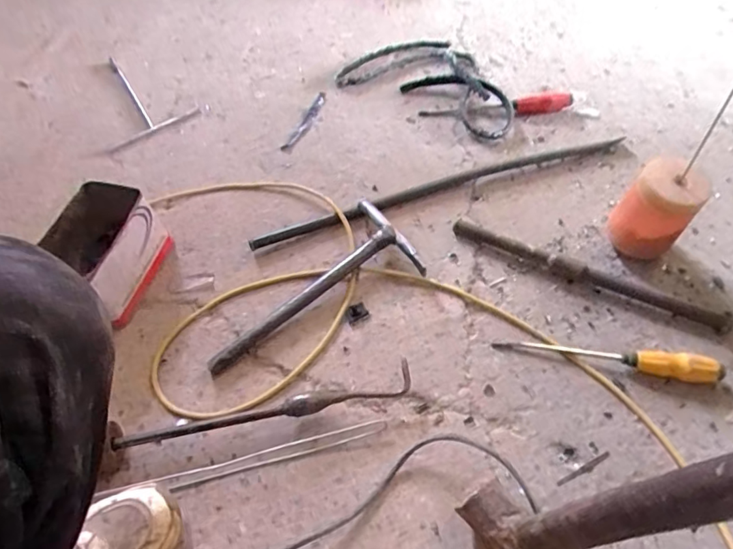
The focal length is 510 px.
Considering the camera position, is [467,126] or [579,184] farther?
[467,126]

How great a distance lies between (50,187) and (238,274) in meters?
0.396

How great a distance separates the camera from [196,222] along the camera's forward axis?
0.821 metres

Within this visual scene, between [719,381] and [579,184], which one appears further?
[579,184]

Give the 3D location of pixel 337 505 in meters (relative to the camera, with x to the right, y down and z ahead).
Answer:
(-0.031, 0.252, 0.553)

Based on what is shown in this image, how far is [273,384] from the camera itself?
643mm

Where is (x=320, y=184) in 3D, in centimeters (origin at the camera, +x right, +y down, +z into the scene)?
(-7.5, -14.7, 83.1)

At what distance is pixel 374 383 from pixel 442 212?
12.00 inches

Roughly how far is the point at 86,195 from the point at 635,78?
0.964 metres

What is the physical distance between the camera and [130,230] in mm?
677

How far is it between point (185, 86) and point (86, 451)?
3.142 ft

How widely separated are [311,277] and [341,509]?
0.309 metres

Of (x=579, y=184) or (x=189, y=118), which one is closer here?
(x=579, y=184)

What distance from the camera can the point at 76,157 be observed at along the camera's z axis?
88.5 cm

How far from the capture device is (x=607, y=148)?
855 mm

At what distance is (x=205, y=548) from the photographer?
54.1 cm

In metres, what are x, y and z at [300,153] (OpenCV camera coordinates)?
(-0.115, -0.210, 0.882)

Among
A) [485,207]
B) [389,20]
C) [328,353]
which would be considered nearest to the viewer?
[328,353]

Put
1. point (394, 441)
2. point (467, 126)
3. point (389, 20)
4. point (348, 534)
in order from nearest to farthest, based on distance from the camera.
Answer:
point (348, 534) < point (394, 441) < point (467, 126) < point (389, 20)

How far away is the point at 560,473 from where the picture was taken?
1.861ft

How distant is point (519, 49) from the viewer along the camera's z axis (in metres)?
1.039

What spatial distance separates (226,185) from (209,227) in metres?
0.085

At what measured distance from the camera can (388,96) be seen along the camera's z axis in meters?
0.963
